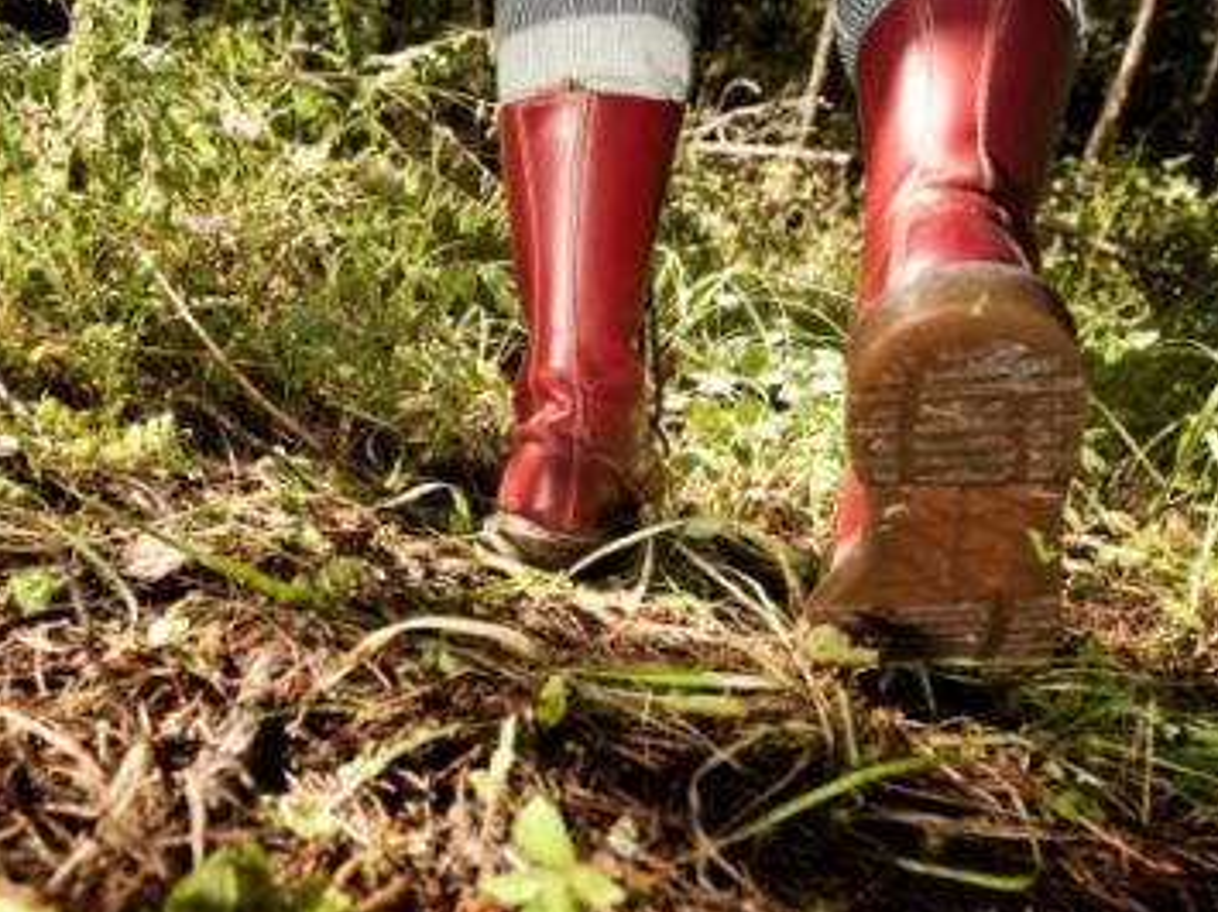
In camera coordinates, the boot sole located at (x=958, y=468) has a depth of 57.1 centimetres.
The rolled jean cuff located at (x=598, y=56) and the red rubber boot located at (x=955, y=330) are 30.0 centimetres apart.
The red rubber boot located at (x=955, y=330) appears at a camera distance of 54.5 centimetres.
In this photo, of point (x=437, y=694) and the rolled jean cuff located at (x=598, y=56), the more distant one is the rolled jean cuff located at (x=598, y=56).
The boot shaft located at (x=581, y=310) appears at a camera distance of 75.0 centimetres.
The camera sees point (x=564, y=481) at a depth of 73.9 centimetres.
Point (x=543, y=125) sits 74.3 centimetres from the camera.
